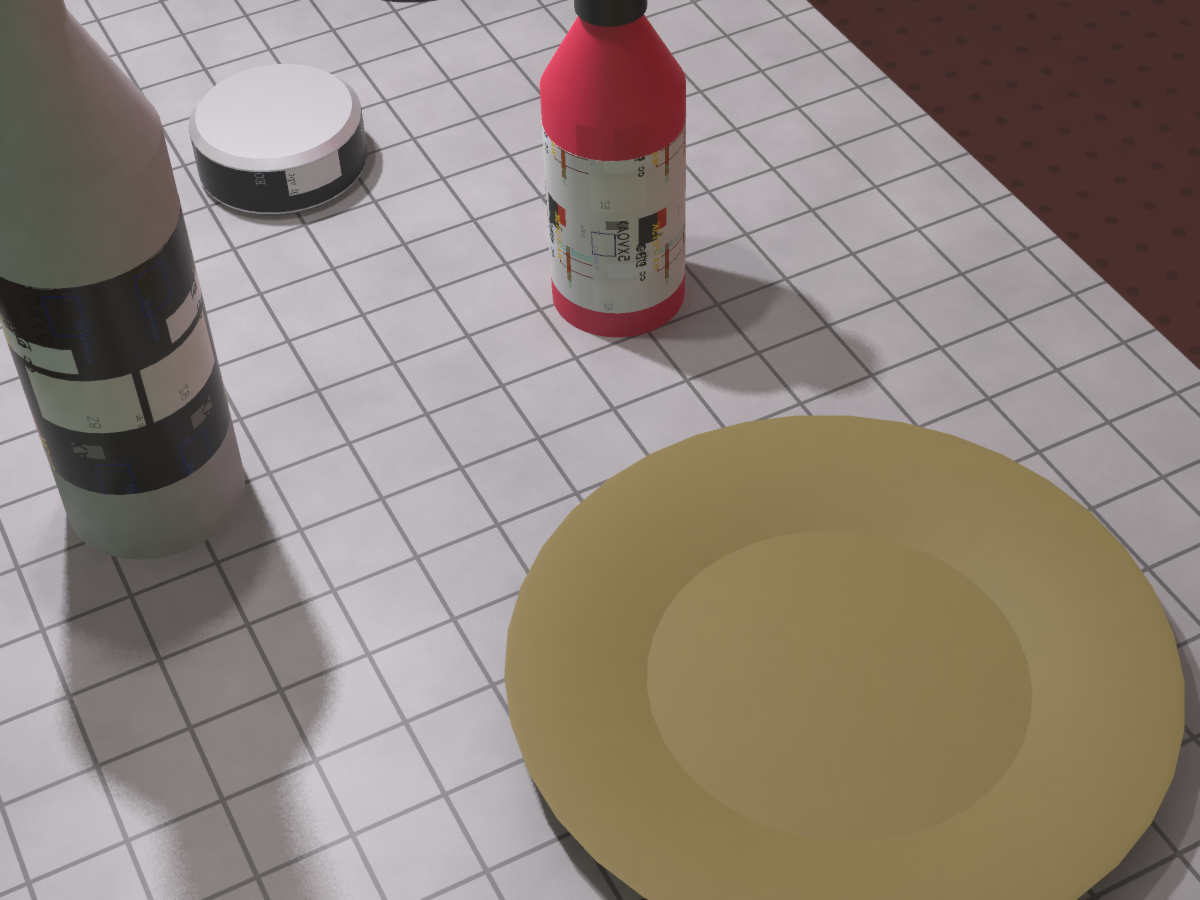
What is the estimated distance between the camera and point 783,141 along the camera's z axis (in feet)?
3.20

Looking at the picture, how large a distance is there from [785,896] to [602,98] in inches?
12.98

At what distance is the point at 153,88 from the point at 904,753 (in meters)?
0.56

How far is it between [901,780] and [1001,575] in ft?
0.35

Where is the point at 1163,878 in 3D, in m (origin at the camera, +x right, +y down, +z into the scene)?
(0.199, 0.152, 0.682)

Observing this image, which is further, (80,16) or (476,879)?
(80,16)

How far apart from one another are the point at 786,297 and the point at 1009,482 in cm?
15.7

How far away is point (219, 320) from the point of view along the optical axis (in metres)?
0.90

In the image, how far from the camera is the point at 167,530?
787 mm

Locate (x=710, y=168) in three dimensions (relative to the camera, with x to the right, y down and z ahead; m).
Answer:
(0.055, -0.141, 0.963)

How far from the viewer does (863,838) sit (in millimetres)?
691

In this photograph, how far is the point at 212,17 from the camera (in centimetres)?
106.6

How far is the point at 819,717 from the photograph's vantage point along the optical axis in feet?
2.39

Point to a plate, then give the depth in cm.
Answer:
(843, 672), 74.2 cm

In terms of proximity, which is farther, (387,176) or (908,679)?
(387,176)

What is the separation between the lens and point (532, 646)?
74.0 centimetres

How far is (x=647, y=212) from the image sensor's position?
0.83 m

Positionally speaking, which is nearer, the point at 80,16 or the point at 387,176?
the point at 387,176
